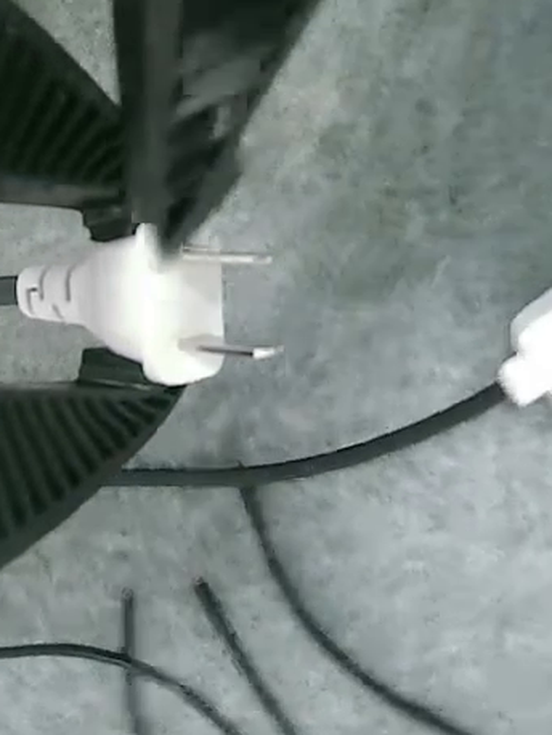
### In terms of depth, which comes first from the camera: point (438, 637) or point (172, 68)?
Point (172, 68).

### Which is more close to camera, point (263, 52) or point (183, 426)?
Point (263, 52).

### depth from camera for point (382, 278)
7.7 in.

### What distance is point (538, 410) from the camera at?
7.7 in.

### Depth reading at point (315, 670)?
9.3 in.

